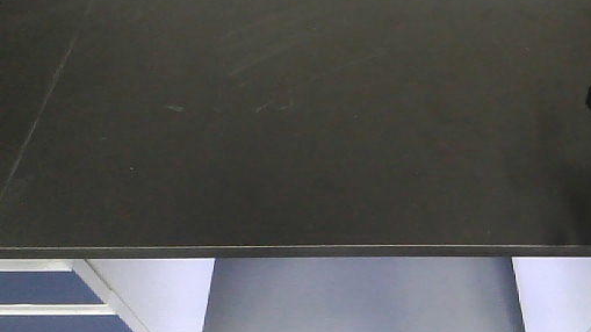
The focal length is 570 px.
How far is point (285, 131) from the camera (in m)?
0.64
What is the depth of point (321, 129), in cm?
64.7
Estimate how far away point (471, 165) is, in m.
0.61
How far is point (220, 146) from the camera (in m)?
0.62
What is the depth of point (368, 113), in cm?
66.4
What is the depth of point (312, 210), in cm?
58.0
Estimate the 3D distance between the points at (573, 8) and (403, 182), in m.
0.37
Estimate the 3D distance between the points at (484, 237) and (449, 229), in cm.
3.5
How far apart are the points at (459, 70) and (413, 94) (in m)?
0.07
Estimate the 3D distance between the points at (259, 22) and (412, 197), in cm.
33.3
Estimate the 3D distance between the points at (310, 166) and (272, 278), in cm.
81.0
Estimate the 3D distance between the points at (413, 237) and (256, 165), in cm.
18.6
